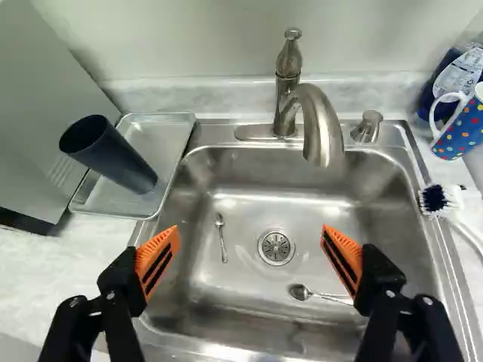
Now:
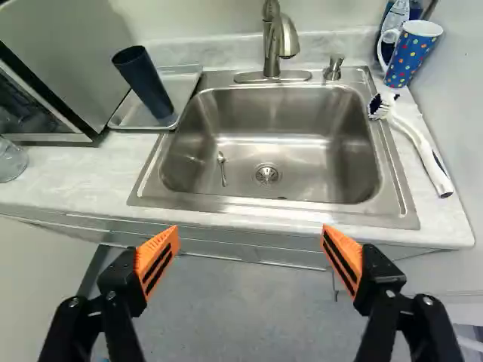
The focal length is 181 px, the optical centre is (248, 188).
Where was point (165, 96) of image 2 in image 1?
[146, 169]
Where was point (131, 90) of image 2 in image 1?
hidden
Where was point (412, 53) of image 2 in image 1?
[482, 130]
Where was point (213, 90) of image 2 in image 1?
[209, 148]
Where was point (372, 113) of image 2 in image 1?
[429, 209]
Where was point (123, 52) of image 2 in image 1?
[78, 126]
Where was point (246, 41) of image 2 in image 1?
[251, 87]
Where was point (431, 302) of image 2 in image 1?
on the gripper
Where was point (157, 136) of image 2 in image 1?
[134, 223]
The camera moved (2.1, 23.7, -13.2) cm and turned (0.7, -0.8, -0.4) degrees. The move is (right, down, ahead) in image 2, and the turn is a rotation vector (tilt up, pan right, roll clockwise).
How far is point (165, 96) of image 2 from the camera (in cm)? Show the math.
Same point in image 1: (146, 169)
Lens distortion: small
Corrected for the turn = (146, 169) rotated by (-0.7, 0.8, 0.4) degrees = (150, 171)
Shift in y = 171 - 96 = 75 px
Pixels from centre = 171 - 188 = -17 px
Depth = (focal length · move down - pixels from centre · move ahead) / shift = (181 · 23.7 - (-17) · (-13.2)) / 75 = (4289.7 - 224.4) / 75 = 4065.3 / 75 = 54.2 cm
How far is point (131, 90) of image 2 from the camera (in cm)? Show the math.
Same point in image 1: hidden, so can't triangulate
Depth by eye ≈ 62.4 cm
